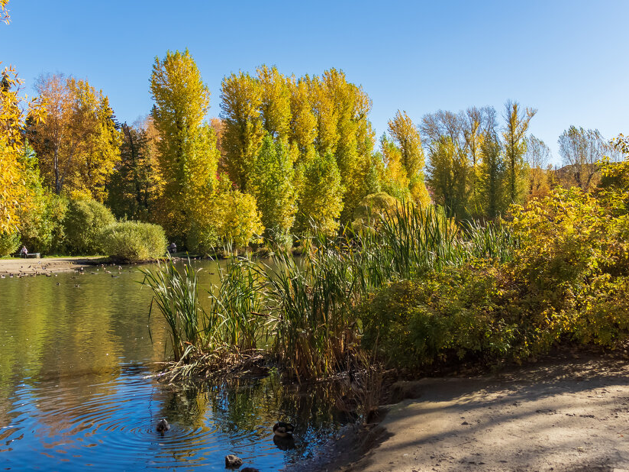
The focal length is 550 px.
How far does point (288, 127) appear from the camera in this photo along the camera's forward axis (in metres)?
46.2

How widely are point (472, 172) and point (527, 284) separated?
48187mm

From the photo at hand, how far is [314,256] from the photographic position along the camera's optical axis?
827 cm

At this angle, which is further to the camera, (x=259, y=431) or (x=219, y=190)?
(x=219, y=190)

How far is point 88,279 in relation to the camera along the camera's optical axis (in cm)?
2429

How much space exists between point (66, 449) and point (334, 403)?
3.18 metres

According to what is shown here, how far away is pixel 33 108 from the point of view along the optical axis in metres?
6.65

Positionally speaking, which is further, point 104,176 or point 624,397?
point 104,176

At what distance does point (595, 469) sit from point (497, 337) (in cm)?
209

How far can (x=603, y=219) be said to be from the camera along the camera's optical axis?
21.9ft

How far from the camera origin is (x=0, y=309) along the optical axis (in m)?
15.8

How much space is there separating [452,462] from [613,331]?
2.98 m

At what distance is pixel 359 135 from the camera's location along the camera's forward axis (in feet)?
174

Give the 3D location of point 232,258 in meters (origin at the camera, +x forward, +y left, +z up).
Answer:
(8.59, 1.29, -0.35)

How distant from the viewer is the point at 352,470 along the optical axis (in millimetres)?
4495

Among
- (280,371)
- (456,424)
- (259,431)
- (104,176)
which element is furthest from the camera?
(104,176)

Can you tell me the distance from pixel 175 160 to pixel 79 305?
75.8 feet

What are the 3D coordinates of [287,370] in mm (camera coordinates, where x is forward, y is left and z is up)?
(7977, 397, -1916)

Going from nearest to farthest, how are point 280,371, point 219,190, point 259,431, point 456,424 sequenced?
1. point 456,424
2. point 259,431
3. point 280,371
4. point 219,190

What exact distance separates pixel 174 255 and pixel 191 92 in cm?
1156

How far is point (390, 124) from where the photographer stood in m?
56.4

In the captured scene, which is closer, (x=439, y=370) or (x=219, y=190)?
(x=439, y=370)

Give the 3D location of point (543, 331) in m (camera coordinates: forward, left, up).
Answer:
(6.15, -2.47, -1.02)
